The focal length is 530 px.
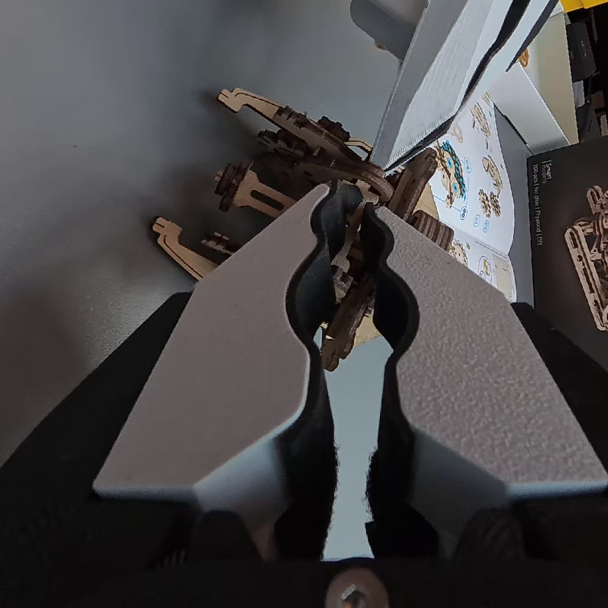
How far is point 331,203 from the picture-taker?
0.122 metres

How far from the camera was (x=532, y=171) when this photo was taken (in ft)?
1.415

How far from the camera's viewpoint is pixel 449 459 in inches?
2.71

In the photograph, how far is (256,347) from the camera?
8.7 cm

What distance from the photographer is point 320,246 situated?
106mm

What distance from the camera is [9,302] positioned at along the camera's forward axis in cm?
12.9

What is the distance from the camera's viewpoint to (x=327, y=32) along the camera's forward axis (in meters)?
0.229

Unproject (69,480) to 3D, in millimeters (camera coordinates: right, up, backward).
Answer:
(-28, -20, -73)

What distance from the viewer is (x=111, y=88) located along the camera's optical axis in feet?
0.490

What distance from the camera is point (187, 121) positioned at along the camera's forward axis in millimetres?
168
